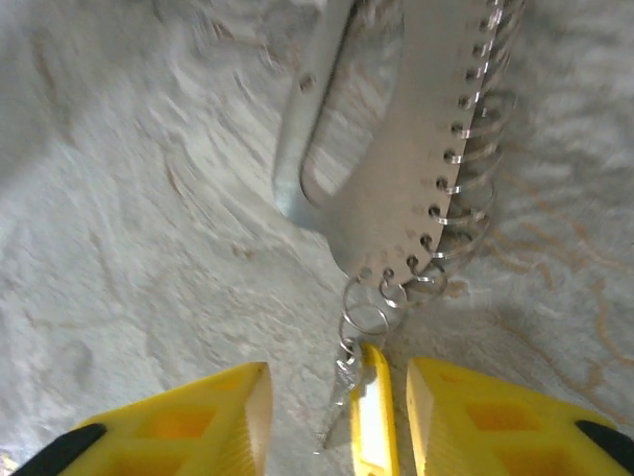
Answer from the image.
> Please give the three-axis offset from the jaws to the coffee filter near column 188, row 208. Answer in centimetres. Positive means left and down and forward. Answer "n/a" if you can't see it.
n/a
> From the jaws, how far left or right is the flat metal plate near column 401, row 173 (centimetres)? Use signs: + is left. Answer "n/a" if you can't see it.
-2.4
